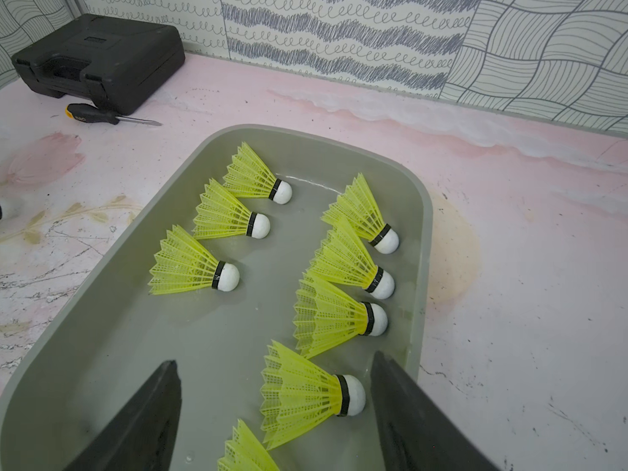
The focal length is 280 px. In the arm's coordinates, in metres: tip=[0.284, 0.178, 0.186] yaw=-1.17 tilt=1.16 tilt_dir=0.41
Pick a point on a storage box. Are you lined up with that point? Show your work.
Storage box: pixel (144, 236)
Where the gripper would land if it went straight down: (280, 418)
Error right in the image ≈ -0.132 m
Error up in the image ≈ 0.139 m
Image right, in the arm's axes = (cos(yaw), sin(yaw)) = (cos(-1.17), sin(-1.17)) = (0.390, -0.921)
Image up, in the arm's axes = (-sin(yaw), cos(yaw)) = (0.921, 0.390)
Move = error right · image right + error up · image up = -0.132 · (0.390, -0.921) + 0.139 · (0.921, 0.390) = (0.077, 0.176) m
New position = tip + move = (0.284, 0.178) + (0.077, 0.176) = (0.361, 0.354) m
Length of the move = √(0.077² + 0.176²) = 0.192 m
Lined up (within 0.02 m)? 0.192 ≥ 0.02, so no
